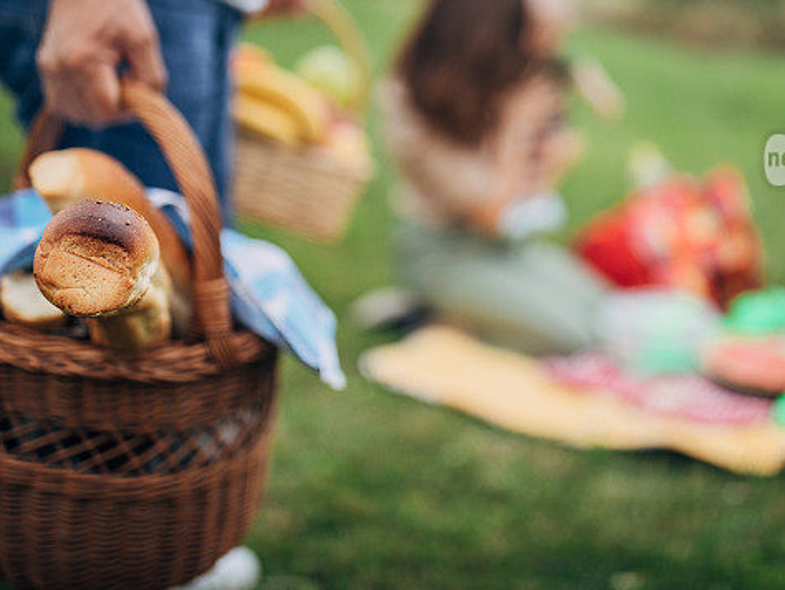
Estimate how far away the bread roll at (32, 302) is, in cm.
128.8
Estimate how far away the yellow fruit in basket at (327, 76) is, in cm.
338.1
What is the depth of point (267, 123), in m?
2.60
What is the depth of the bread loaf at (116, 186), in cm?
131.9
